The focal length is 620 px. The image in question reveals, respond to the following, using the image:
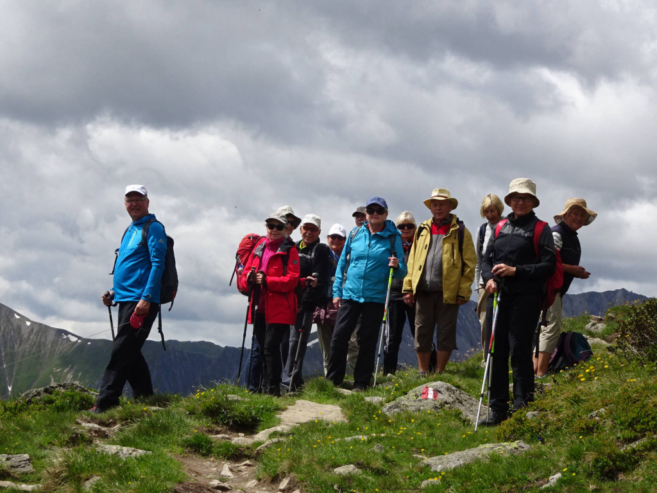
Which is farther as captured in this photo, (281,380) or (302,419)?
(281,380)

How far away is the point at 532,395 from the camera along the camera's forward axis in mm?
8742

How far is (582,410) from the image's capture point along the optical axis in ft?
25.7

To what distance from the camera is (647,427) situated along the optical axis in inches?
270

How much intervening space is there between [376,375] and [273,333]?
81.7 inches

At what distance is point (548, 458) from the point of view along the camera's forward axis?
6.77 meters

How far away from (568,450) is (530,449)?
0.46m

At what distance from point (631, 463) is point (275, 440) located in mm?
4454

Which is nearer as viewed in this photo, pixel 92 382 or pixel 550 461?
pixel 550 461

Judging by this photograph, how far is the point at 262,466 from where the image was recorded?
7.71 meters

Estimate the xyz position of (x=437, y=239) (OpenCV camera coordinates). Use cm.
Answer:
(202, -14, 1155)

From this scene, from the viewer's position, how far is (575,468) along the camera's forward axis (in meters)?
6.42

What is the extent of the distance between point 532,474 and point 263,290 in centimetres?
567

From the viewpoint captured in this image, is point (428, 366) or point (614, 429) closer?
point (614, 429)

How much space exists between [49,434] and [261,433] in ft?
9.65

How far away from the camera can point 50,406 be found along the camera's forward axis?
404 inches

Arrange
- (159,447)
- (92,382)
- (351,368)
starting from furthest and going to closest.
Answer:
(351,368), (92,382), (159,447)

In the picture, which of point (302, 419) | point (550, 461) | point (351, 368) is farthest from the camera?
point (351, 368)

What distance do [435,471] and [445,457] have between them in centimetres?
38

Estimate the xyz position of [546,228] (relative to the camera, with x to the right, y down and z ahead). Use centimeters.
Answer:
(305, -26, 871)

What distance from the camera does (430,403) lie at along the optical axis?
9.73 metres

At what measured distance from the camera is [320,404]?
10.7 m

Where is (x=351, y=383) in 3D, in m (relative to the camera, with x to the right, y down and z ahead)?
(0.45, 2.70, 12.29)
